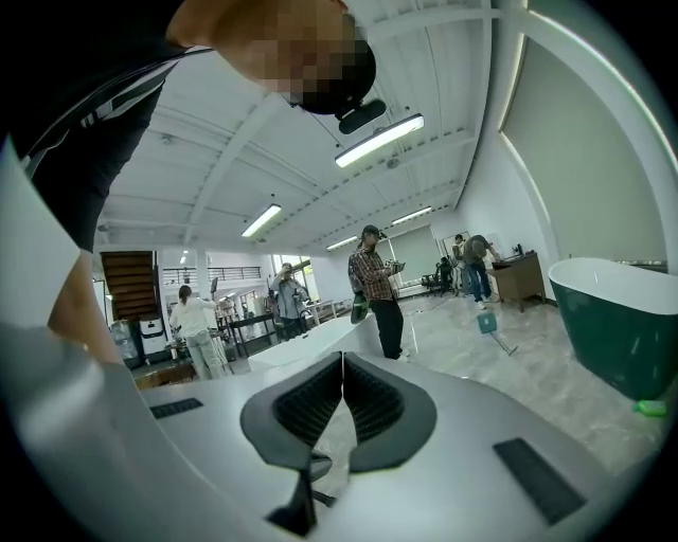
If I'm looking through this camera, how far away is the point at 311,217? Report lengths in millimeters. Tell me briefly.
The range from the camera to the point at 311,217 is 3845 mm.

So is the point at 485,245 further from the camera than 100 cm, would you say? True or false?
True.

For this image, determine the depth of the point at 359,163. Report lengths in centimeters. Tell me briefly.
The distance from the camera to the point at 359,163 is 236.1 cm.

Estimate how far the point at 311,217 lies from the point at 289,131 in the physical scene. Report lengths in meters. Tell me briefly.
The distance of the point at 289,131 from the point at 311,217 is about 2.368 m.

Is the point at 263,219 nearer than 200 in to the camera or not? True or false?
True.

